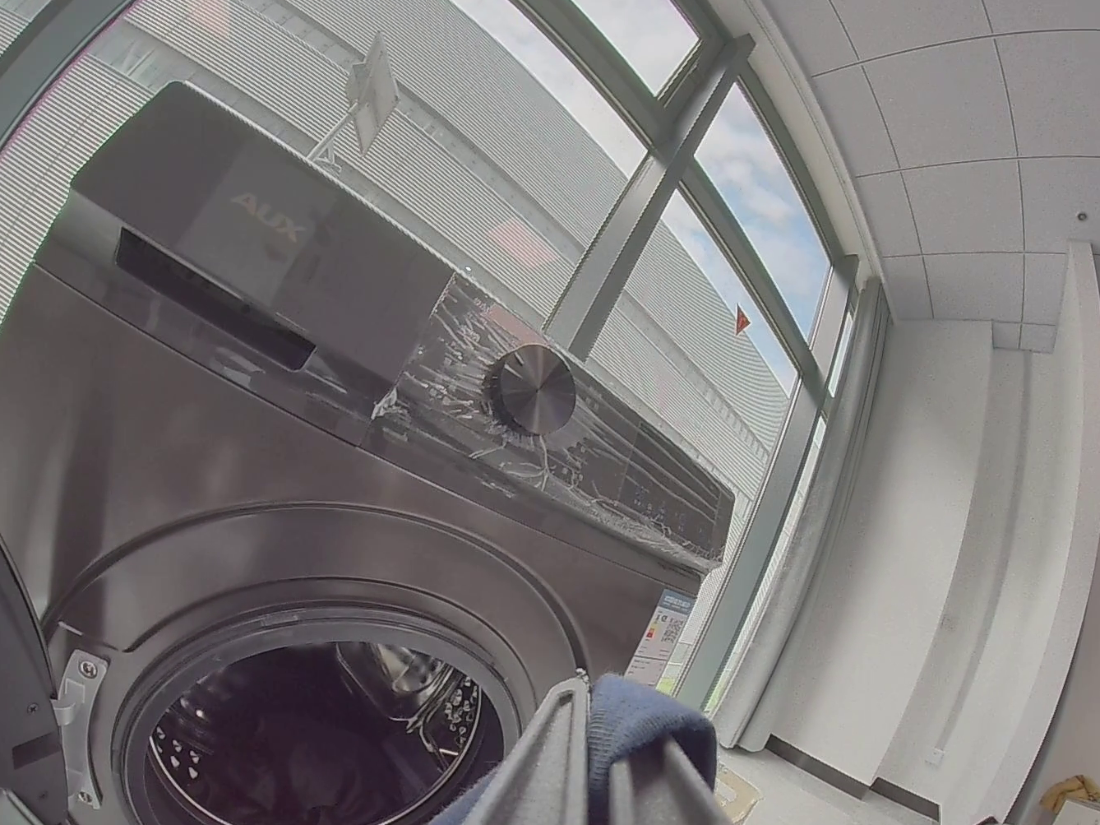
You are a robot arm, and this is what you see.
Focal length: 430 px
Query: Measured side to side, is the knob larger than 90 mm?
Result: no
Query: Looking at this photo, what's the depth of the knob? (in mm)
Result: around 270 mm
